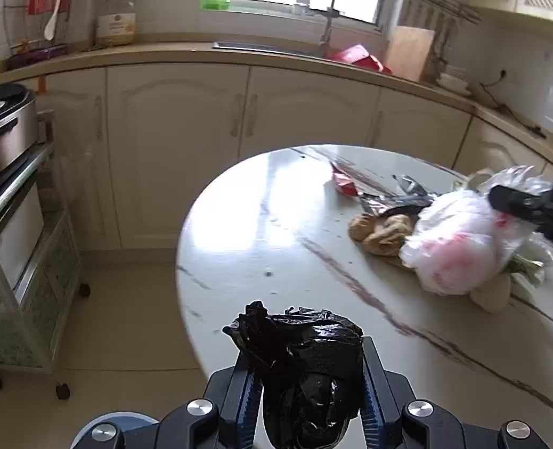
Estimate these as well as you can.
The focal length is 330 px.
<question>What's the depth of the surface at (370, 57) in this frame (metres)?</question>
<answer>Around 1.122 m</answer>
<question>Measure the straight-line distance from the surface at (394, 237) to the surface at (291, 220). Give it in metres.</question>
<answer>Around 0.096 m</answer>
<question>Check whether the distance from the camera to the surface at (375, 284) is below 0.1 m.</question>
<answer>No</answer>
